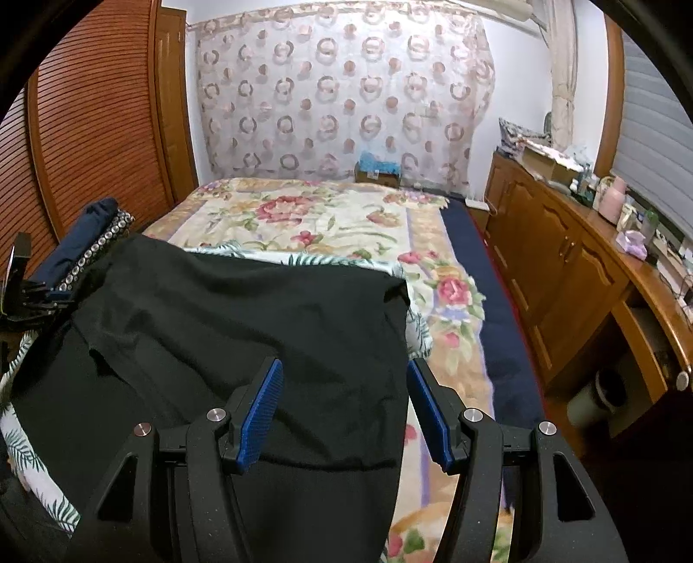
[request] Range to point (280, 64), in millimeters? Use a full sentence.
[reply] Point (280, 64) lies at roughly 1422 millimeters from the camera.
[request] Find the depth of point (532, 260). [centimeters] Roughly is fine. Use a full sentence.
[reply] The depth of point (532, 260) is 124 centimeters.
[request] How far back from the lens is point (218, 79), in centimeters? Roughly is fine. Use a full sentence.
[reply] From where the picture was taken, point (218, 79) is about 146 centimeters away.
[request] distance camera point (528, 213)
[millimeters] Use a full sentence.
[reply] From the lens, point (528, 213) is about 1283 millimeters away.
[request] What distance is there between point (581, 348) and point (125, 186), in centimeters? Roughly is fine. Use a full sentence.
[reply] A string stretched from point (581, 348) to point (125, 186) would measure 193 centimeters.
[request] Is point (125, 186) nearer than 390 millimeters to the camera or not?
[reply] No
